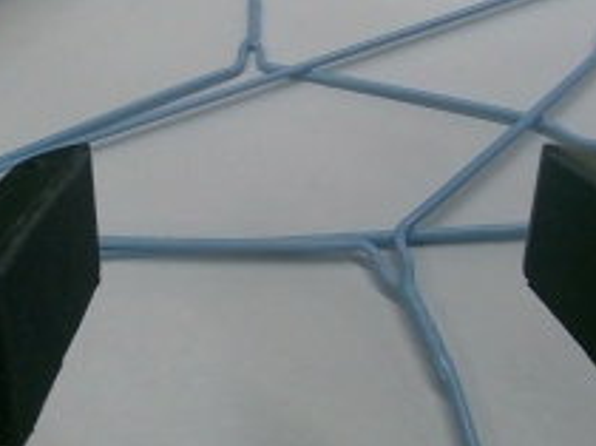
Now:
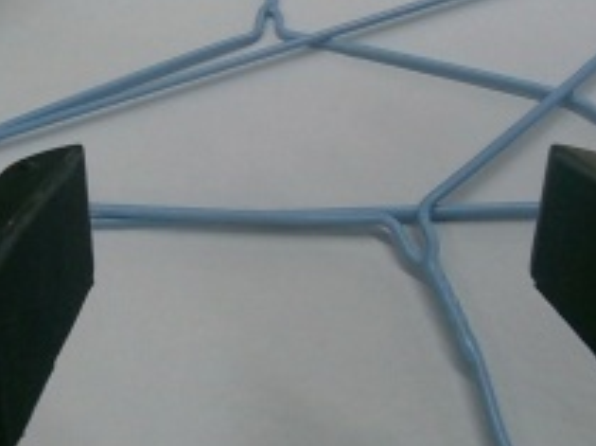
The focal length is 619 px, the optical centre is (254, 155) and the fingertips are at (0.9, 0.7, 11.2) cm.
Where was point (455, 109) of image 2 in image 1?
[429, 135]
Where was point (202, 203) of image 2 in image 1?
[189, 232]
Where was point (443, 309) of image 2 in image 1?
[419, 330]
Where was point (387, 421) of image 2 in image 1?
[366, 443]
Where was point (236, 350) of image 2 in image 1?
[222, 376]
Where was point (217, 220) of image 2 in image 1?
[202, 249]
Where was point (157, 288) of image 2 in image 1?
[146, 316]
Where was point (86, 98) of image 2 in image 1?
[77, 132]
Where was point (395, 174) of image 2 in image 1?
[373, 201]
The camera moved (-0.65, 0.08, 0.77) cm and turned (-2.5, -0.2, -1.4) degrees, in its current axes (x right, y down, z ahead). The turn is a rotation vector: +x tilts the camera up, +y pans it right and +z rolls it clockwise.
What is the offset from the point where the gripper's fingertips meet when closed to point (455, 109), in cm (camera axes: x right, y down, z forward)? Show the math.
Same point in image 1: (429, 135)
Lens distortion: small
Without the rotation = (429, 135) rotated by (2.5, 0.2, 1.4) degrees = (432, 112)
Parallax in x = 432 - 455 = -23 px
Pixels from centre = 432 - 254 = 178 px
Depth = (focal length * move right - pixels from centre * move ahead) / parallax = (619 * (-0.65) - 178 * 0.77) / (-23) = (-402.35 - 137.06) / (-23) = -539.41 / (-23) = 23.5 cm
Right of the camera = (x - centre x) * depth / focal length = (455 - 254) * 23.5 / 619 = 7.6 cm
Down from the camera = (y - centre y) * depth / focal length = (109 - 155) * 23.5 / 619 = -1.7 cm
Offset = (right, down, depth) - fingertips = (7.6, -1.7, 23.5) - (0.9, 0.7, 11.2) = (6.7, -2.4, 12.3) cm
Between the fingers? no
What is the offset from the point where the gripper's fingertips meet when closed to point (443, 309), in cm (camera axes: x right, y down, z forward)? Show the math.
Same point in image 1: (419, 330)
Lens distortion: small
Without the rotation = (419, 330) rotated by (2.5, 0.2, 1.4) degrees = (415, 305)
Parallax in x = 415 - 443 = -28 px
Pixels from centre = 415 - 254 = 161 px
Depth = (focal length * move right - pixels from centre * move ahead) / parallax = (619 * (-0.65) - 161 * 0.77) / (-28) = (-402.35 - 123.97) / (-28) = -526.32 / (-28) = 18.8 cm
Right of the camera = (x - centre x) * depth / focal length = (443 - 254) * 18.8 / 619 = 5.7 cm
Down from the camera = (y - centre y) * depth / focal length = (309 - 155) * 18.8 / 619 = 4.7 cm
Offset = (right, down, depth) - fingertips = (5.7, 4.7, 18.8) - (0.9, 0.7, 11.2) = (4.8, 4.0, 7.6) cm
Between the fingers? no
